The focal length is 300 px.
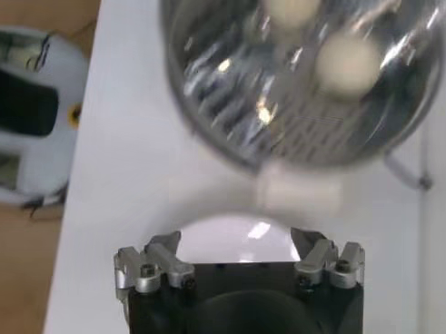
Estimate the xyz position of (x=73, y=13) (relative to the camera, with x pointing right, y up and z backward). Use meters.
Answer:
(-0.615, 0.627, -1.240)

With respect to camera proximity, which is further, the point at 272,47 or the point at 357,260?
the point at 272,47

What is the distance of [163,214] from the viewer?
47.6 centimetres

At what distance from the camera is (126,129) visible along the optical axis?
488 mm

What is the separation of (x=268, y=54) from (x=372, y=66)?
0.393 feet

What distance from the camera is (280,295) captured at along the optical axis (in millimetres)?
136

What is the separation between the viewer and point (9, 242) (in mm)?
1082

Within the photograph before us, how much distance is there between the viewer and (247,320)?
120mm

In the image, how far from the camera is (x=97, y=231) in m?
0.462

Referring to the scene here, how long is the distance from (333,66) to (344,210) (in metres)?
0.264

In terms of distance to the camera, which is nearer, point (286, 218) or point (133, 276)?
point (133, 276)

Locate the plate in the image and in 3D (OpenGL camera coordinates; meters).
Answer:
(236, 226), at (0.022, -0.093, -0.469)

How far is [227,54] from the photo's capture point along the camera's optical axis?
361 millimetres

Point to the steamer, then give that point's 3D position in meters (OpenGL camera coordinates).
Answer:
(227, 109), at (0.005, 0.068, -0.356)

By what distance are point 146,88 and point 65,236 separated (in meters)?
0.265

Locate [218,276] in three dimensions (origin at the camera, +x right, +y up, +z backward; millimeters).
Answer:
(-2, -57, -156)

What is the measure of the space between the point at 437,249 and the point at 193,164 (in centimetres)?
44.0

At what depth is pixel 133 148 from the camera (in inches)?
19.12

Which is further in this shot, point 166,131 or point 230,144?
point 166,131
